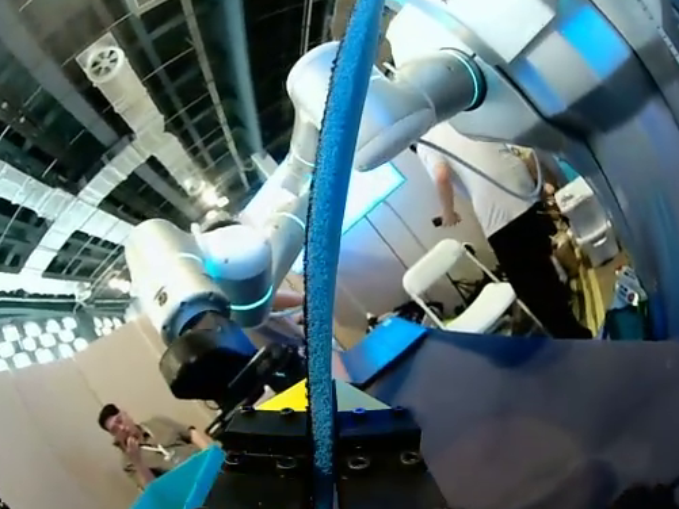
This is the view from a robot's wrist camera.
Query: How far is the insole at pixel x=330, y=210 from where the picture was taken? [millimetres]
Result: Approx. 64 millimetres.
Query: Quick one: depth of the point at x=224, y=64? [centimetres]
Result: Approx. 374.4 centimetres.
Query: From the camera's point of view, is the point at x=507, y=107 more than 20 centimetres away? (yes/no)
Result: Yes.
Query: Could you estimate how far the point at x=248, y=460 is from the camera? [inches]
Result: Approx. 2.5 inches.
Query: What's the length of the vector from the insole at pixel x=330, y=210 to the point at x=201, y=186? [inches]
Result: Approx. 260.6 inches.
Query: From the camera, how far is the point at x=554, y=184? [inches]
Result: Approx. 80.2 inches.
